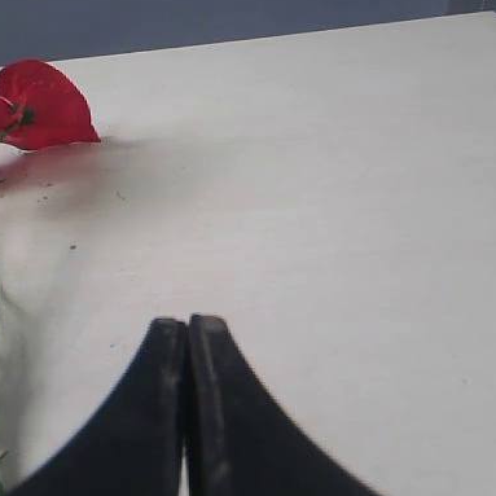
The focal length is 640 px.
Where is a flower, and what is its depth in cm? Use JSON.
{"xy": [51, 108], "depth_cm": 48.7}
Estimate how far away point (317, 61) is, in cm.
61.9
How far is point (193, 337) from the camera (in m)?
0.10
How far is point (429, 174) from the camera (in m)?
0.45
